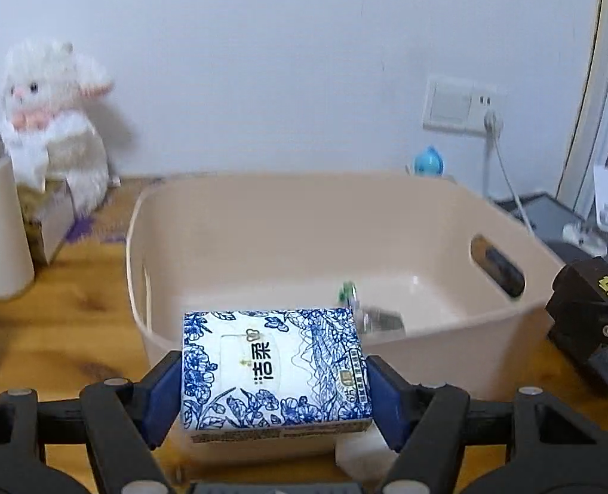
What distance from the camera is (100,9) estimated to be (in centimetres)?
49.9

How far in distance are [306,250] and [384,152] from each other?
1.250ft

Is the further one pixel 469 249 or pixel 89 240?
pixel 89 240

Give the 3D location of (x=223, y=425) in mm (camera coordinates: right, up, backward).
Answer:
(-23, -53, -123)

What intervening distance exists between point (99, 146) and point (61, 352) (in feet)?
1.035

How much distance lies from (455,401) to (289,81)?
0.606m

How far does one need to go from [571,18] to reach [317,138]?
578 mm

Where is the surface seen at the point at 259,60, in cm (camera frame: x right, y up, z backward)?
(-6.2, 27.0, -60.2)

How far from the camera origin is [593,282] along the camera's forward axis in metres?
0.182

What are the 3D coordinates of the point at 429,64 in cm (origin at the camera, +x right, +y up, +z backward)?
(20.7, 29.8, -66.6)

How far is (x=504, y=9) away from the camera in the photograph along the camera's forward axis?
0.639 metres

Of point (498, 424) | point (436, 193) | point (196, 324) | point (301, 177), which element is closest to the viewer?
point (498, 424)

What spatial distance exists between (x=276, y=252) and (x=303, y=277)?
3.9cm

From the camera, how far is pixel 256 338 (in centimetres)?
14.5

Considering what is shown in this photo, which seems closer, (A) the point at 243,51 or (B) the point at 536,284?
(B) the point at 536,284

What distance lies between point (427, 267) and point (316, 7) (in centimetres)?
40.5

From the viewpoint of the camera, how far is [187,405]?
0.126m

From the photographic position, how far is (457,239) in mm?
415

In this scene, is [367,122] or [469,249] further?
[367,122]

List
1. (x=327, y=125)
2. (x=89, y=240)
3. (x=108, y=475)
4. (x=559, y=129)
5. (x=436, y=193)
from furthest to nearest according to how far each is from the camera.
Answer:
(x=559, y=129)
(x=327, y=125)
(x=89, y=240)
(x=436, y=193)
(x=108, y=475)

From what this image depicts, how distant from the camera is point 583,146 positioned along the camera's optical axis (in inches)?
32.14

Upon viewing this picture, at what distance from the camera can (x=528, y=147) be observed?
2.634ft

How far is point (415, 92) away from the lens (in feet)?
2.259
